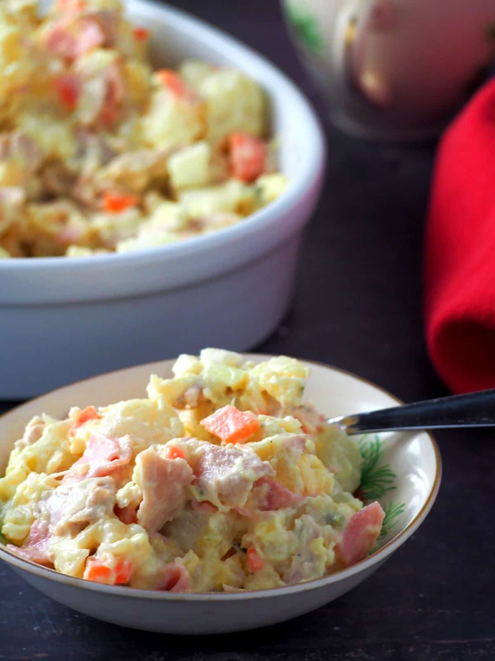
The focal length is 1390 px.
Operator: Depth check: which is nearer the camera, the diced carrot @ <231, 424> or the diced potato @ <232, 104>?
Robot: diced carrot
Operator: Is the diced potato @ <232, 104>'s width under 1.2 centimeters? Return a boolean.
Robot: False
Operator: Need to know how long the diced carrot @ <231, 424> is before moving on. I need it in centimetres. Leave out the unit.
Robot: 1.6
Operator: What is the true 3D distance from the diced potato @ <232, 104> to the diced carrot @ <231, 424> in centimetres? Leave out the unit.
Robot: 23.6
